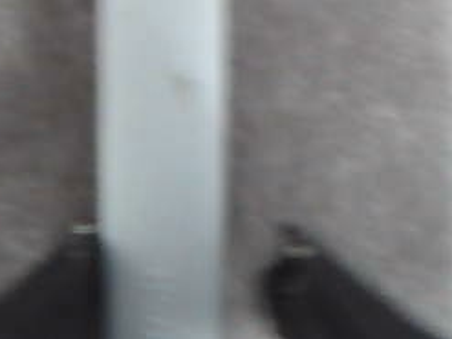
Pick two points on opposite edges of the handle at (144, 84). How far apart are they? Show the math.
Physical span ≈ 1.9 cm
Edge pixels: (97, 84), (226, 84)
Span in pixels = 226 − 97 = 129 px
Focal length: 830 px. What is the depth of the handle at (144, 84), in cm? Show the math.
Depth = focal length × physical span / span in pixels = 830 × 1.9 / 129 = 12.2 cm
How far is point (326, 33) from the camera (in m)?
0.145
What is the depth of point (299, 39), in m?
0.144
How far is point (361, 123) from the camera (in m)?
0.144
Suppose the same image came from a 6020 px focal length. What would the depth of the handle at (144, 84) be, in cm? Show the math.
Depth = focal length × physical span / span in pixels = 6020 × 1.9 / 129 = 88.7 cm
